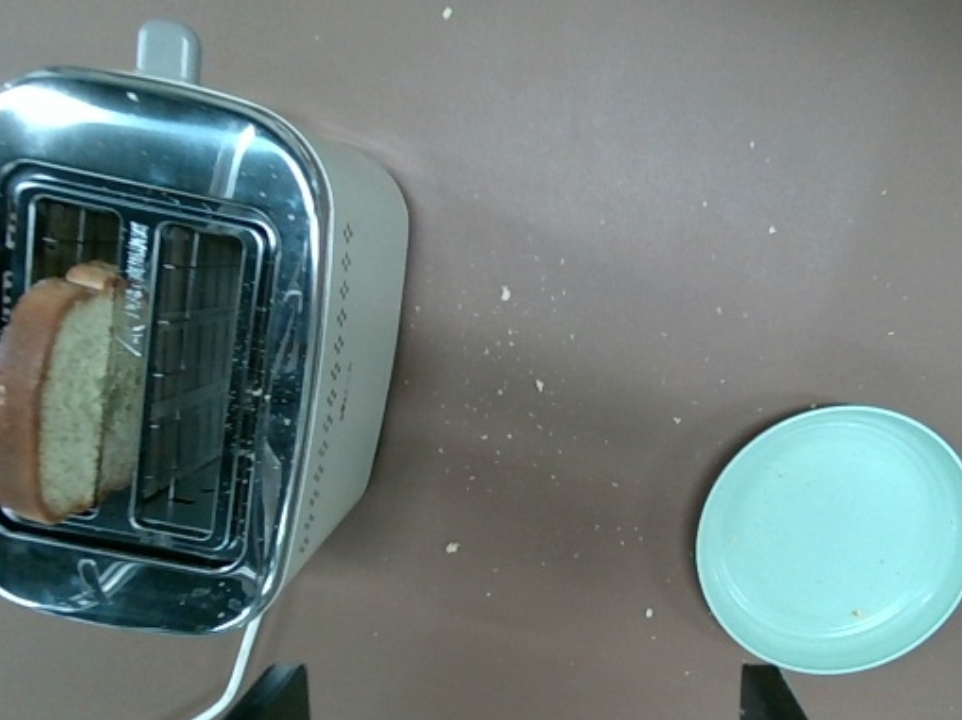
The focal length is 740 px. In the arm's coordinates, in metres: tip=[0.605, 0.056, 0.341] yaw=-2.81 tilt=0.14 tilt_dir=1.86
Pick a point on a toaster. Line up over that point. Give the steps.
Toaster: at (254, 233)
Going straight down, the gripper lands at: (560, 378)
Offset right in the image ~ -0.122 m
Offset up in the image ~ 0.101 m
Image right, in the arm's axes = (cos(yaw), sin(yaw)) = (cos(-2.81), sin(-2.81)) = (-0.946, -0.326)
Image up, in the arm's axes = (-sin(yaw), cos(yaw)) = (0.326, -0.946)
Move = offset right * image right + offset up * image up = -0.122 * (-0.946, -0.326) + 0.101 * (0.326, -0.946) = (0.148, -0.056) m
Goal = tip + move = (0.605, 0.056) + (0.148, -0.056) = (0.753, 0.000) m
Length of the move = sqrt(0.148**2 + (-0.056)**2) = 0.158 m
Lined up before the move (within 0.02 m)? 0.158 >= 0.02, so no
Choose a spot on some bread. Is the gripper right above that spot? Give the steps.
Bread: at (65, 384)
Going straight down, the gripper lands at: (560, 378)
Offset right in the image ~ -0.187 m
Offset up in the image ~ 0.045 m
Image right, in the arm's axes = (cos(yaw), sin(yaw)) = (cos(-2.81), sin(-2.81)) = (-0.946, -0.326)
Image up, in the arm's axes = (-sin(yaw), cos(yaw)) = (0.326, -0.946)
Move = offset right * image right + offset up * image up = -0.187 * (-0.946, -0.326) + 0.045 * (0.326, -0.946) = (0.192, 0.018) m
Goal = tip + move = (0.605, 0.056) + (0.192, 0.018) = (0.797, 0.074) m
Length of the move = sqrt(0.192**2 + 0.018**2) = 0.193 m
Lined up (within 0.02 m)? 0.193 >= 0.02, so no
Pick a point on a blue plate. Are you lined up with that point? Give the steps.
Blue plate: at (841, 526)
Going straight down, the gripper lands at: (560, 378)
Offset right in the image ~ 0.198 m
Offset up in the image ~ -0.110 m
Image right, in the arm's axes = (cos(yaw), sin(yaw)) = (cos(-2.81), sin(-2.81)) = (-0.946, -0.326)
Image up, in the arm's axes = (-sin(yaw), cos(yaw)) = (0.326, -0.946)
Move = offset right * image right + offset up * image up = 0.198 * (-0.946, -0.326) + (-0.110) * (0.326, -0.946) = (-0.223, 0.040) m
Goal = tip + move = (0.605, 0.056) + (-0.223, 0.040) = (0.382, 0.096) m
Length of the move = sqrt((-0.223)**2 + 0.040**2) = 0.227 m
Lined up (within 0.02 m)? 0.227 >= 0.02, so no
